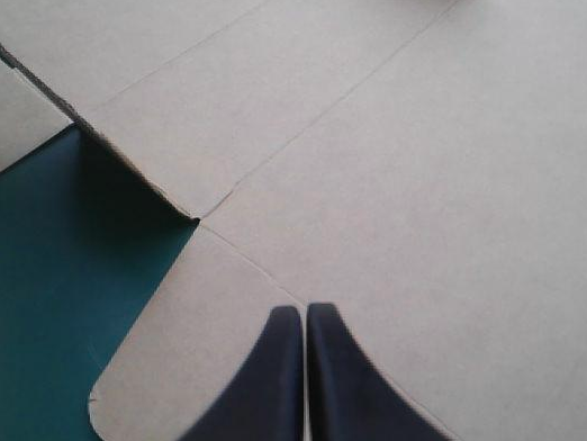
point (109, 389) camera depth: 9.8 in
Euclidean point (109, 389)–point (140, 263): 2.4 in
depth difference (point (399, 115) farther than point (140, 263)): 2.3 in
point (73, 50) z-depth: 13.8 in
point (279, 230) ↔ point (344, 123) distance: 3.3 in
